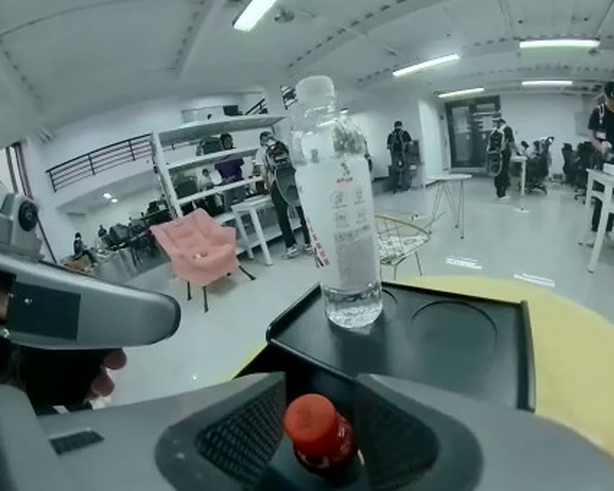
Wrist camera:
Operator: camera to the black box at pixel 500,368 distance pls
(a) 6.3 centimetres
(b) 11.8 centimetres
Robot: b
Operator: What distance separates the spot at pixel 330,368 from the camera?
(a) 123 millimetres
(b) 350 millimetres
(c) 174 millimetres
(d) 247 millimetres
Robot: c
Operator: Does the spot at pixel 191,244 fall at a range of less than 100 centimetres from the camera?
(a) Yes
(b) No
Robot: b
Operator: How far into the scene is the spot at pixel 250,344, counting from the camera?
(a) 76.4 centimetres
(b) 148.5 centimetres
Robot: b
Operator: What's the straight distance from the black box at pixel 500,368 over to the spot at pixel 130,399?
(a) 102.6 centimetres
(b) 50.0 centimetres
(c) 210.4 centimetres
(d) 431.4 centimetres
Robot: c
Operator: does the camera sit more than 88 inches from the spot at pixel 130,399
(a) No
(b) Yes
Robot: a
